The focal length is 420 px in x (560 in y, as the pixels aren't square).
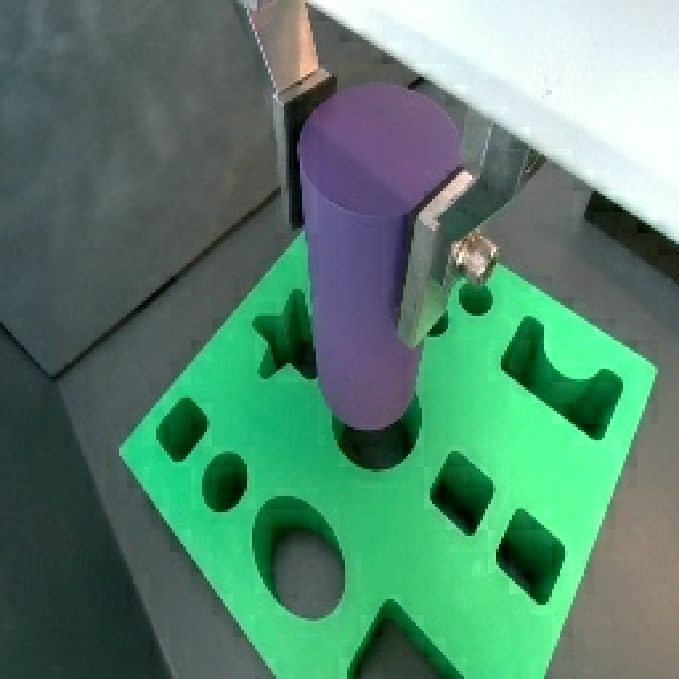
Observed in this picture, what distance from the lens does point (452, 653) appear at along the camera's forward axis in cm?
19.0

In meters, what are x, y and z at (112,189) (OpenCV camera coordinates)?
(-0.181, -0.095, 0.340)

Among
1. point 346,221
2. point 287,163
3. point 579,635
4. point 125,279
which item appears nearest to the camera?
point 346,221

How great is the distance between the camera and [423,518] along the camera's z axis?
21.7 centimetres

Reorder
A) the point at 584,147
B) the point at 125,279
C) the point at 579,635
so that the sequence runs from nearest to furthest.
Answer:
the point at 584,147
the point at 579,635
the point at 125,279

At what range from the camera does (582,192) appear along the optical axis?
0.37 m

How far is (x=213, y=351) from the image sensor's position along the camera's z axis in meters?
0.27

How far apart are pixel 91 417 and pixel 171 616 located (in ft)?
0.45

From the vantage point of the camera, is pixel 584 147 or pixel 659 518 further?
pixel 659 518

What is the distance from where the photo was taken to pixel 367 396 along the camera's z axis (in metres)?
0.18

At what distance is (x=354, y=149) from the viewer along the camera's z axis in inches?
5.20

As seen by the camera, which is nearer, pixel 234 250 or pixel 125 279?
pixel 125 279

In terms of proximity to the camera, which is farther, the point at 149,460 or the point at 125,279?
the point at 125,279

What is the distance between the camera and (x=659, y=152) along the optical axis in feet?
0.19

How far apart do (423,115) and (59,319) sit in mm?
317

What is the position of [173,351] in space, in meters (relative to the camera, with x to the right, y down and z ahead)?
(-0.128, 0.006, 0.338)

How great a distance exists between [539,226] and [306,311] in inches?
8.50

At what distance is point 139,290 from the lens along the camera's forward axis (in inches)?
13.96

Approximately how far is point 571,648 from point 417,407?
5.10 inches

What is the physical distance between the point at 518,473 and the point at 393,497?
0.223ft

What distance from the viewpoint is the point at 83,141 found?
32.9 cm

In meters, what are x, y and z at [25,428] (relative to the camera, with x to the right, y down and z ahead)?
(-0.201, 0.042, 0.269)

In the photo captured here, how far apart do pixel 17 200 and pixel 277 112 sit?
0.930ft
